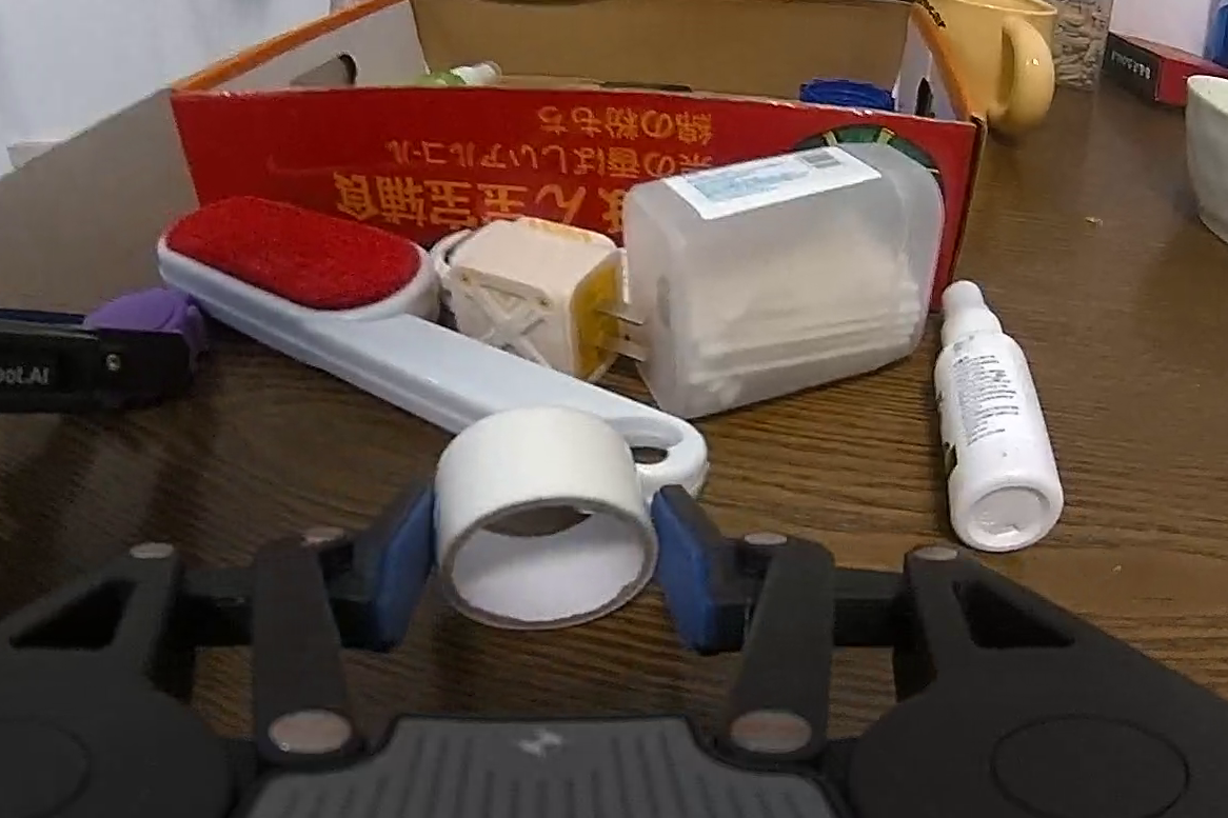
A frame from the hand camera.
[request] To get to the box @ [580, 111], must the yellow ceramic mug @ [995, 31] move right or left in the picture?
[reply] left
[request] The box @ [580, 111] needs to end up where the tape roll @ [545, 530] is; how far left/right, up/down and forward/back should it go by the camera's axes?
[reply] 0.012 metres left / 0.109 metres down / 0.106 metres back
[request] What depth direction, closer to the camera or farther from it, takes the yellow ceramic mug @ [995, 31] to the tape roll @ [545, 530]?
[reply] closer
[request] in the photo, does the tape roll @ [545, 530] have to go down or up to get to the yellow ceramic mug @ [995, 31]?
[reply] up
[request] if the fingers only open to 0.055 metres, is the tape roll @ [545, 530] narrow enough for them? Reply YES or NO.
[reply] YES
